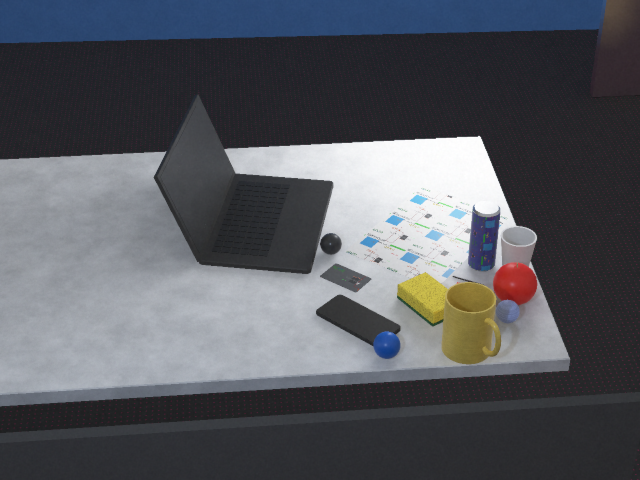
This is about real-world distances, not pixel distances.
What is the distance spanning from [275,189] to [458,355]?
0.638 m

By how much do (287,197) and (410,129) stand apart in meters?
1.818

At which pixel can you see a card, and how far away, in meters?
[345, 277], 2.242 meters

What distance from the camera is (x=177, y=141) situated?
2.289 metres

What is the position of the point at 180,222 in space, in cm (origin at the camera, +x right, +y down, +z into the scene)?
(-26.6, -3.3, 222.4)

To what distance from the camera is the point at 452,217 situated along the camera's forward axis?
2.411 meters

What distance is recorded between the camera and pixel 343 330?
2112 millimetres

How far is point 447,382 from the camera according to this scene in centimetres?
309.4

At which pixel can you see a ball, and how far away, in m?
(330, 243), 2.276 m

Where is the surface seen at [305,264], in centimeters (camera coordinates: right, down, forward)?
(-2.8, 4.7, 225.8)

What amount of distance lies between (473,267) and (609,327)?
1.164 m

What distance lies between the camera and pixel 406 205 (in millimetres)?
2448

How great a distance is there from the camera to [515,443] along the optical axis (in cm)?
172.1

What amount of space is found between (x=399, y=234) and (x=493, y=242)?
221 millimetres

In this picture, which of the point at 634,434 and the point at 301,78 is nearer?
the point at 634,434

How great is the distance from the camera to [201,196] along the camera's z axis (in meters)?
2.338

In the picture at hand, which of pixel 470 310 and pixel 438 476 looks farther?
pixel 470 310

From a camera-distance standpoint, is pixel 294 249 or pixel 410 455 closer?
pixel 410 455

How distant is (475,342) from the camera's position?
2.008 m
